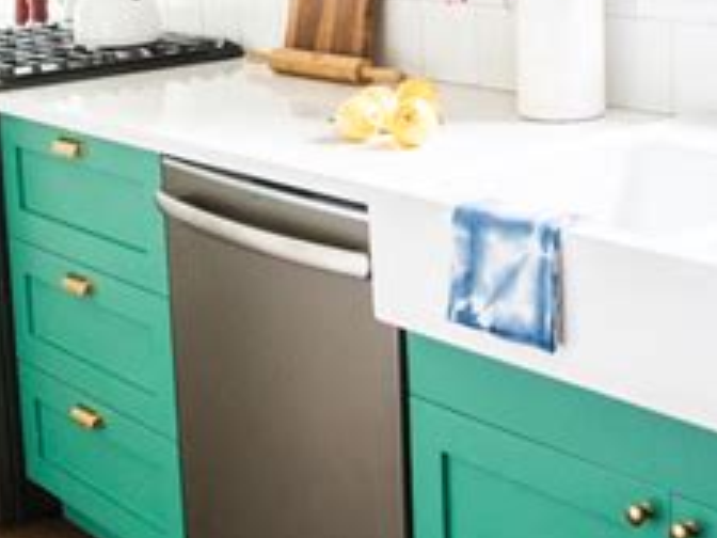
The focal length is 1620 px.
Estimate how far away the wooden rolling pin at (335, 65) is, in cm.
329.0
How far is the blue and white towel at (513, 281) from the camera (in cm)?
201.8
